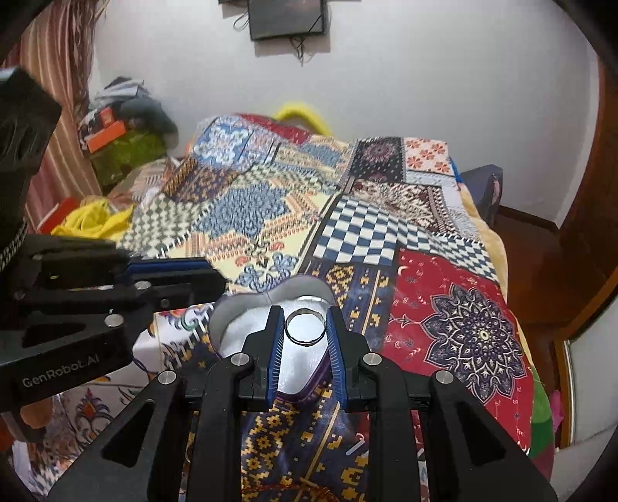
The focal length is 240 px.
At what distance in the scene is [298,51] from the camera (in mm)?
910

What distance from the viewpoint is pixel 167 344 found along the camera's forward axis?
0.19 metres

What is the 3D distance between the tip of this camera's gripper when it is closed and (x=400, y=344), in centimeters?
9.1

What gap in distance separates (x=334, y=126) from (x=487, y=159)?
0.95 metres

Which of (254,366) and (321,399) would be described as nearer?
(254,366)

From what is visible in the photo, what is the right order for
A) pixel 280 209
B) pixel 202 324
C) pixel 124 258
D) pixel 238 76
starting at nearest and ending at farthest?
1. pixel 124 258
2. pixel 202 324
3. pixel 280 209
4. pixel 238 76

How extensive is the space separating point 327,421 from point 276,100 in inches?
56.21

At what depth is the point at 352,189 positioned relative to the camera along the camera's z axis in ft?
1.57

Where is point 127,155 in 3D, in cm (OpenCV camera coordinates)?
(-112.7, -64.5, 114.2)

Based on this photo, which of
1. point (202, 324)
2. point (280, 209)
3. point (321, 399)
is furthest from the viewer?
point (280, 209)

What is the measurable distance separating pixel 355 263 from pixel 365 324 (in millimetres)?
70

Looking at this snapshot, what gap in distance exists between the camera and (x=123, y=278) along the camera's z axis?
95mm

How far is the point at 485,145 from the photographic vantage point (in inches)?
37.92

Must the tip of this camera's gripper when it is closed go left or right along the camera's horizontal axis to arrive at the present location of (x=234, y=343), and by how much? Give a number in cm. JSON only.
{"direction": "left", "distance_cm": 5.1}

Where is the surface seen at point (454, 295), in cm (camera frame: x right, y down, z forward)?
(14.2, 3.8, 18.8)

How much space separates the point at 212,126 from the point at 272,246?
483 mm

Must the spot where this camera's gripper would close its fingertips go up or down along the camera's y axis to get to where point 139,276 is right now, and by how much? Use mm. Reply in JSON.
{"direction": "up", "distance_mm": 27}

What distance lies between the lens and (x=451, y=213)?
39.4 cm

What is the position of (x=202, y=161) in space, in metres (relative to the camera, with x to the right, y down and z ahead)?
(-0.237, -0.224, 0.509)

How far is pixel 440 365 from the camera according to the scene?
0.14 metres

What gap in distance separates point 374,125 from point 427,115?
0.31 metres

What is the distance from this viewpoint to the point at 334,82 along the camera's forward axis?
39.70 inches

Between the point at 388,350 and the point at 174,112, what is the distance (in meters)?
1.81

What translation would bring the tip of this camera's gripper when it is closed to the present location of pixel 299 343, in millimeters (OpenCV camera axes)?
(-2, 21, 19)

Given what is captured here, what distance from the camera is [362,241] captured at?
26.1 cm

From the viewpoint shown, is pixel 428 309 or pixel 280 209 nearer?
pixel 428 309

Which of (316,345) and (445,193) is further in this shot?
(445,193)
